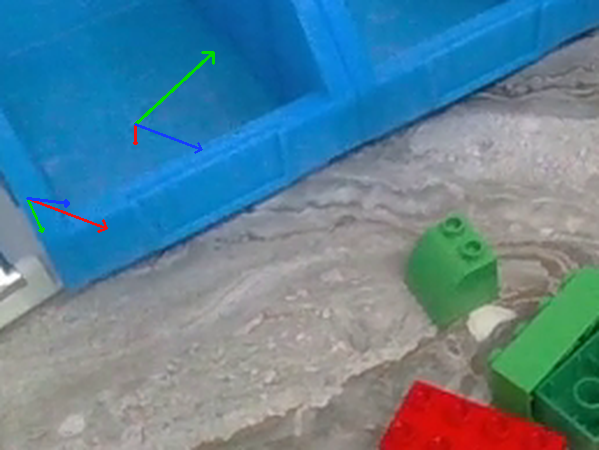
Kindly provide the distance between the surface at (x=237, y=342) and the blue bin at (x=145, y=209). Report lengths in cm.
7.2 centimetres
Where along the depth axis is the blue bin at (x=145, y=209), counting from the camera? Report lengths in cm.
42.2 centimetres
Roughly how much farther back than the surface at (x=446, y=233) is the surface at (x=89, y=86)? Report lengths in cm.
15.9 centimetres
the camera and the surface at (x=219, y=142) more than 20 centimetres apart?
yes
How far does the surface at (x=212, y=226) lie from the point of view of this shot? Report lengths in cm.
46.7 centimetres
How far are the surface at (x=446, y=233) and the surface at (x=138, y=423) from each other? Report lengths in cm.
15.1 centimetres
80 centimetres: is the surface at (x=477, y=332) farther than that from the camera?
no
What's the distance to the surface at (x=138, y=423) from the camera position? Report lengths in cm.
40.0 centimetres
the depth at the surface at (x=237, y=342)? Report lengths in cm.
41.7 centimetres
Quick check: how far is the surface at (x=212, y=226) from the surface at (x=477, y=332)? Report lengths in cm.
14.7 centimetres
